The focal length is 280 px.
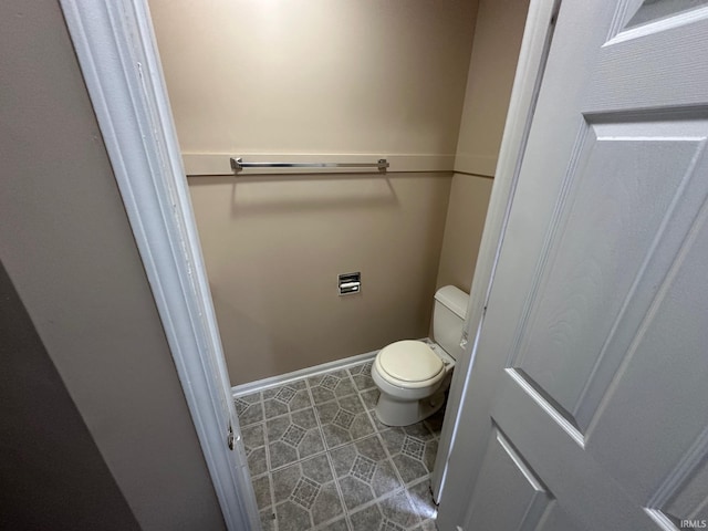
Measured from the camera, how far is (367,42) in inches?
48.9

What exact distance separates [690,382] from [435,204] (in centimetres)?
139

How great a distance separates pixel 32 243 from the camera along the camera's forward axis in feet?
1.08

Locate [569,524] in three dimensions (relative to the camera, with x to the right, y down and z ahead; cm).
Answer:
(45, 54, 58)

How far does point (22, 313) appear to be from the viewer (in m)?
0.34

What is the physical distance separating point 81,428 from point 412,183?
1.54 metres

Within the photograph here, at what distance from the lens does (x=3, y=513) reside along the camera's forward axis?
45 cm

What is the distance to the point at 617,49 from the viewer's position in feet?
1.37

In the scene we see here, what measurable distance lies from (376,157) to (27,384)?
4.55ft

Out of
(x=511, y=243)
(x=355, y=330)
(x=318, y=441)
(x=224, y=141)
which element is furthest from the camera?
(x=355, y=330)

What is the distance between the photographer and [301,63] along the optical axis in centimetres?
119

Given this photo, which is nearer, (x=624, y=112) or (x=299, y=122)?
(x=624, y=112)

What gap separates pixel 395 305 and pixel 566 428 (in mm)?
1321

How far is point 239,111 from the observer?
118 cm

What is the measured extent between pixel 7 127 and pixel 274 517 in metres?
1.49

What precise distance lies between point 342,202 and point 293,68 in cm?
62

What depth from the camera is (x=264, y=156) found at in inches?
49.4

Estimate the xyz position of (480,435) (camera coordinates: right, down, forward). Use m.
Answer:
(0.38, 0.51, 0.82)

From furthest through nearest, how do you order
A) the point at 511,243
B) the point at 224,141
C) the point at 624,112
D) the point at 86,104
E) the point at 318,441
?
1. the point at 318,441
2. the point at 224,141
3. the point at 511,243
4. the point at 624,112
5. the point at 86,104

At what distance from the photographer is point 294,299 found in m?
1.61

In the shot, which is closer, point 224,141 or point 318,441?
point 224,141

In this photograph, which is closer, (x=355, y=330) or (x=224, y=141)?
(x=224, y=141)

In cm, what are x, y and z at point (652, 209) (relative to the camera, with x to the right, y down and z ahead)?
(44, -8, 41)
